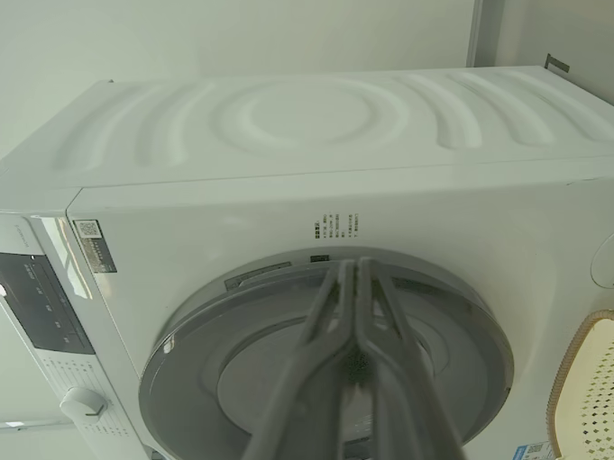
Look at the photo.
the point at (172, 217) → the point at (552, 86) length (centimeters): 62.2
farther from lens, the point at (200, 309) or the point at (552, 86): point at (552, 86)
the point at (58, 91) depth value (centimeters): 99.6
